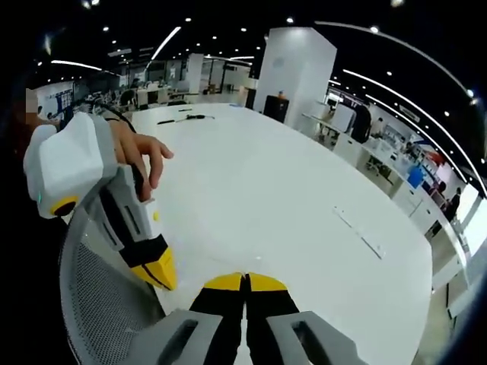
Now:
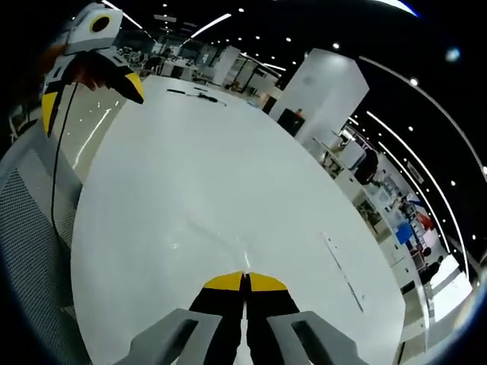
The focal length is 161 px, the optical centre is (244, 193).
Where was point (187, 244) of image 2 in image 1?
[229, 242]
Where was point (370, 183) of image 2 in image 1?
[370, 138]
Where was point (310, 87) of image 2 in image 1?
[282, 68]
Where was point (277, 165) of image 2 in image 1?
[275, 158]
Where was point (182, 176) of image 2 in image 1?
[207, 197]
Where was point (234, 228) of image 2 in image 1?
[257, 221]
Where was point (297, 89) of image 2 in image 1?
[271, 73]
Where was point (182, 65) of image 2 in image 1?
[154, 88]
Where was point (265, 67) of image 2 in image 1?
[233, 60]
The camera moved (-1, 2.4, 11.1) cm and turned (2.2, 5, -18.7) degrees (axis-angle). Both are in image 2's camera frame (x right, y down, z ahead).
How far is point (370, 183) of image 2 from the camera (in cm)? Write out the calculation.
In image 1: (370, 138)
Lens distortion: too large to triangulate
Depth by eye ≈ 214.9 cm
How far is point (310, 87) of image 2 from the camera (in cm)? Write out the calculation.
In image 1: (282, 68)
Lens distortion: too large to triangulate
Depth by eye ≈ 229.5 cm
